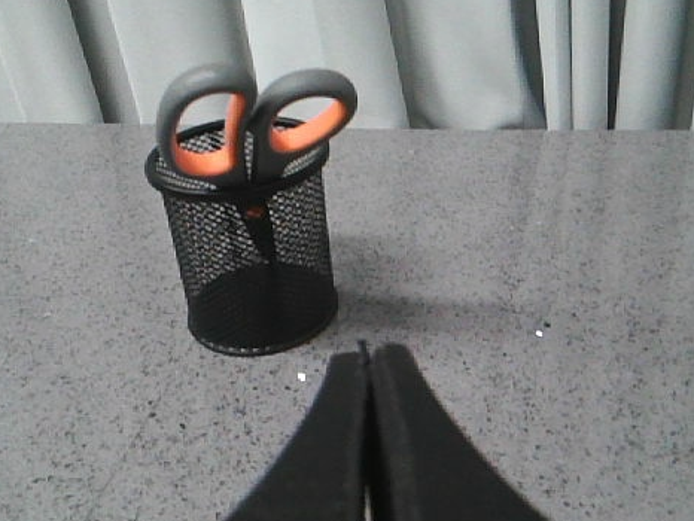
**Work out how far the spot at pixel (x=206, y=448) is from the camera's viewpoint. Answer in a sentence.**
The depth is 33 cm.

**Where in the image can you see the bucket? Write 'skip' for anything that's not in the picture.**
(x=258, y=258)

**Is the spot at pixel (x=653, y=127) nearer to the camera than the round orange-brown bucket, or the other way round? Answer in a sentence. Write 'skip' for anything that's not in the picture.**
skip

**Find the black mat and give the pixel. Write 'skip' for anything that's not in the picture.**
skip

